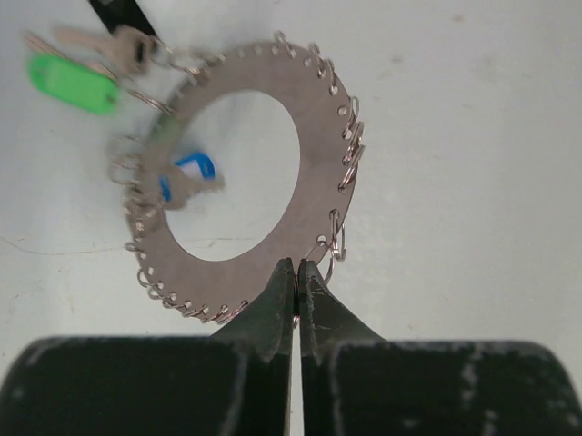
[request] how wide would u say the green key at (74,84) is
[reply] 2.2 centimetres
